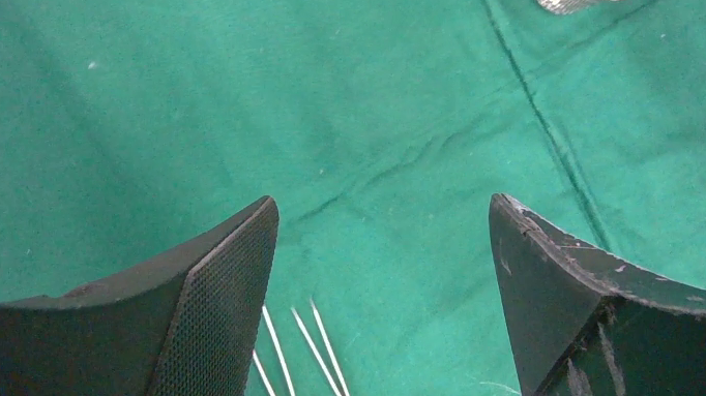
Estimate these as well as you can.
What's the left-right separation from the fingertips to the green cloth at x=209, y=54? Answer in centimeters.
That's 12.2 cm left.

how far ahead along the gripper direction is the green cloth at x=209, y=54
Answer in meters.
Roughly 0.169 m.

